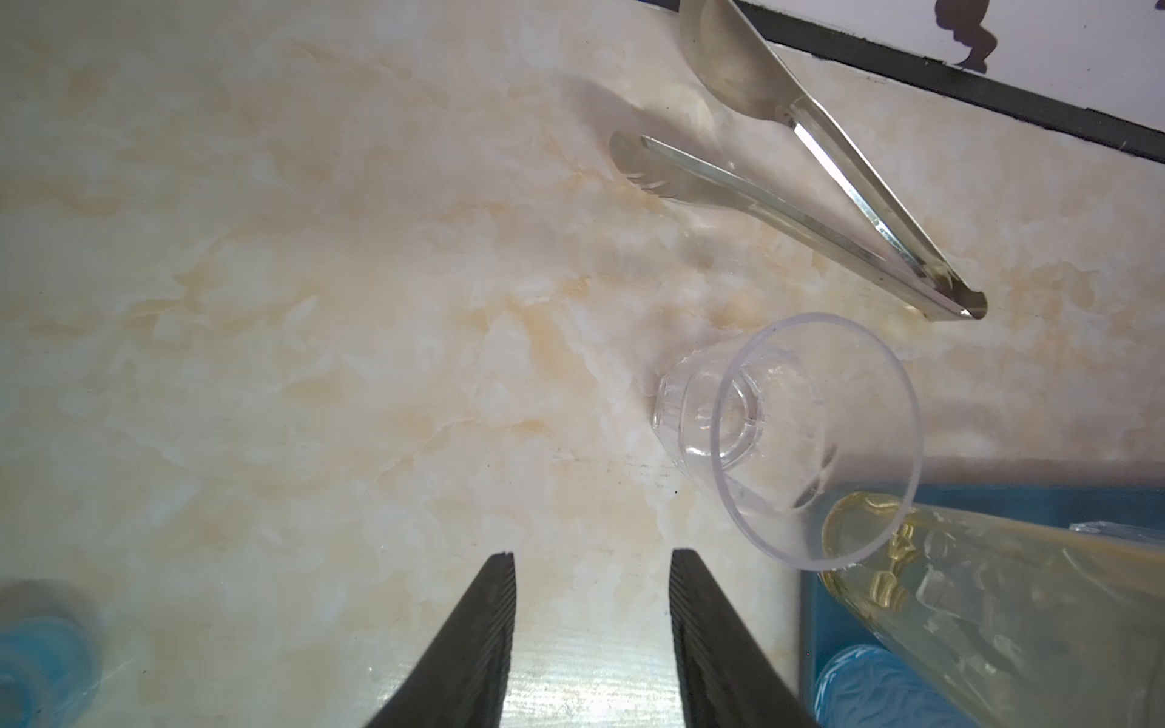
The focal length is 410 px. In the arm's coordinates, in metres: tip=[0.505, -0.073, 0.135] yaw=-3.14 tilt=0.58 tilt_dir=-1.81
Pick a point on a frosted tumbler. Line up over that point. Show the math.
Frosted tumbler: at (786, 420)
Going straight down, the gripper lands at: (548, 475)
Offset right in the image ~ 0.138 m
Offset up in the image ~ 0.025 m
Image right, in the arm's axes = (cos(yaw), sin(yaw)) = (cos(-3.14), sin(-3.14)) = (-1.000, -0.002)
Image up, in the arm's axes = (-sin(yaw), cos(yaw)) = (0.002, -1.000)
Move = offset right * image right + offset up * image up = 0.138 * (-1.000, -0.002) + 0.025 * (0.002, -1.000) = (-0.138, -0.025) m
Target = tip + move = (0.505, -0.073) + (-0.138, -0.025) = (0.367, -0.098) m
Distance to move = sqrt((-0.138)**2 + (-0.025)**2) = 0.140 m
Lined up before moving (within 0.02 m)? 0.140 >= 0.02, so no
